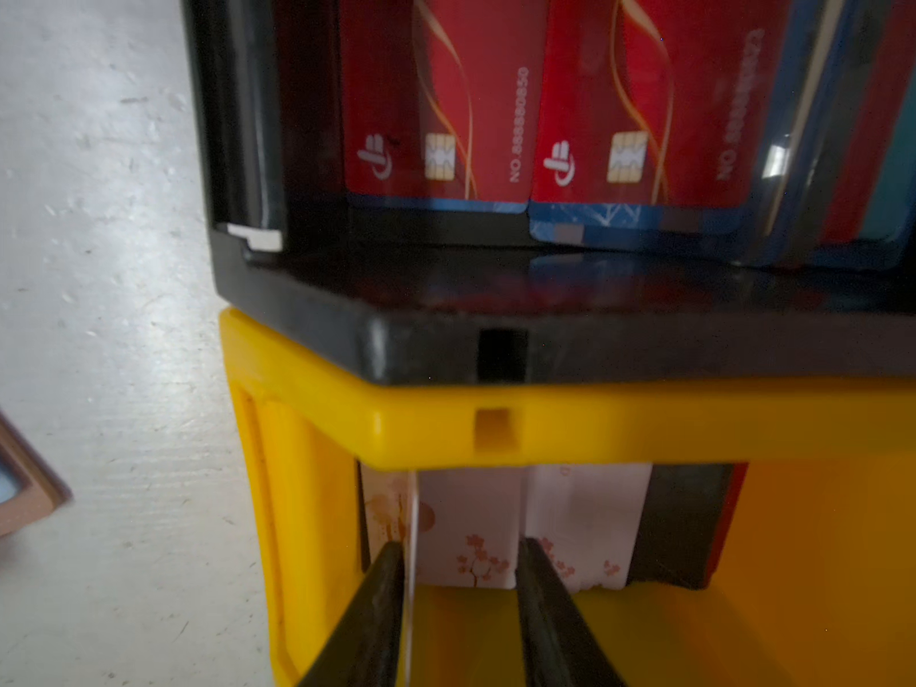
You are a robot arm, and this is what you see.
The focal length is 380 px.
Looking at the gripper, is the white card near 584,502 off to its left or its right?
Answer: right
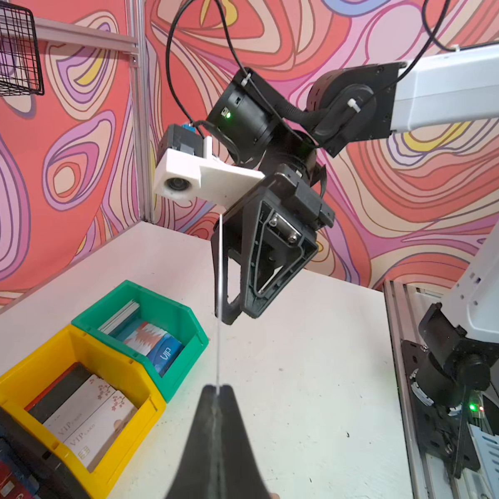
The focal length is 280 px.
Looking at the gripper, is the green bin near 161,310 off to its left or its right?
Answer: left
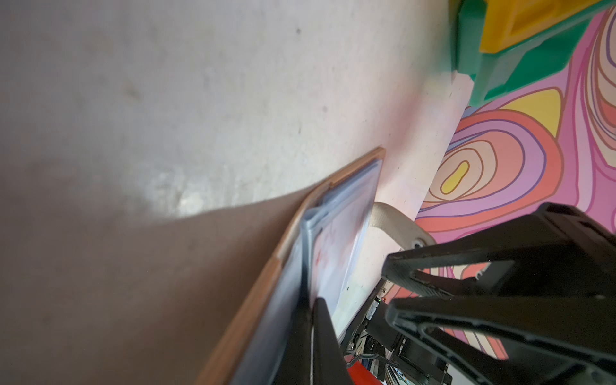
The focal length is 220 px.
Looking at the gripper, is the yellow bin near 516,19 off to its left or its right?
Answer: right
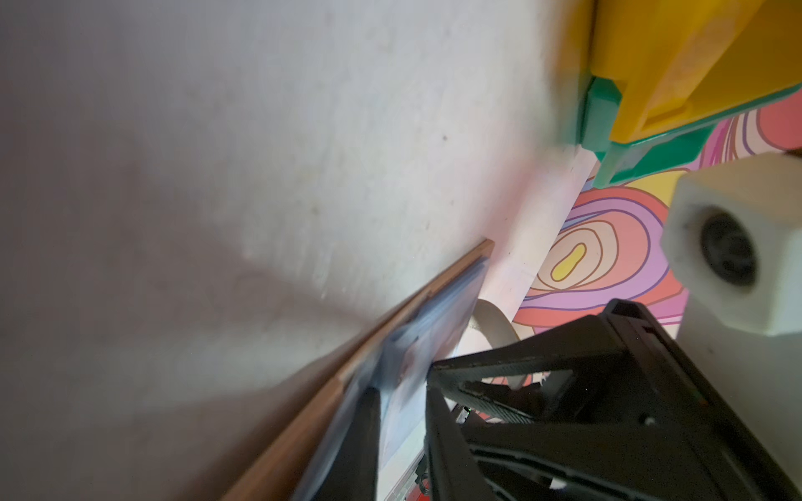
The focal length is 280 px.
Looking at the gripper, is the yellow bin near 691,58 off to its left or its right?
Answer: right
